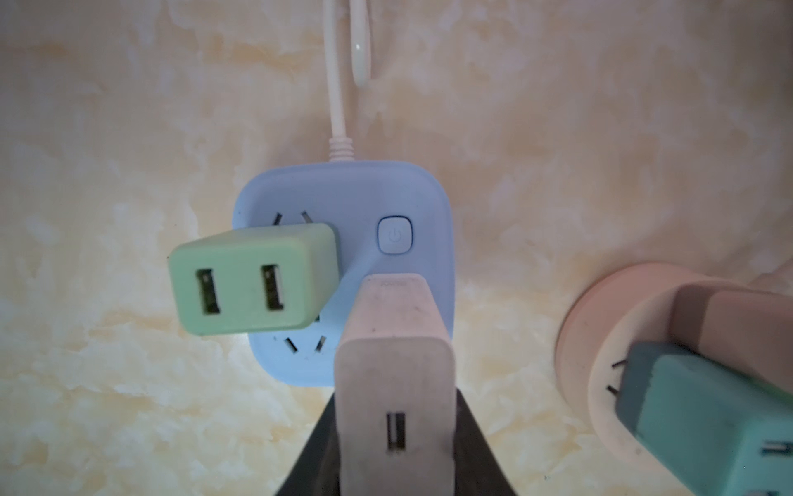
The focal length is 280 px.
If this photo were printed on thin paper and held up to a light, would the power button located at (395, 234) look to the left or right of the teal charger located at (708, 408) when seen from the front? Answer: left
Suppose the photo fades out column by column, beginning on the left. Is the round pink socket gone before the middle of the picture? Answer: no
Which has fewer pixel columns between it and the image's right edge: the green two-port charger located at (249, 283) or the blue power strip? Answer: the blue power strip
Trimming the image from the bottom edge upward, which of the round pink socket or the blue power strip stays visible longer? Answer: the blue power strip
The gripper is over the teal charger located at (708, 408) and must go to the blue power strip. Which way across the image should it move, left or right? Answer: left
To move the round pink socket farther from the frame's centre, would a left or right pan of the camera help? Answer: left
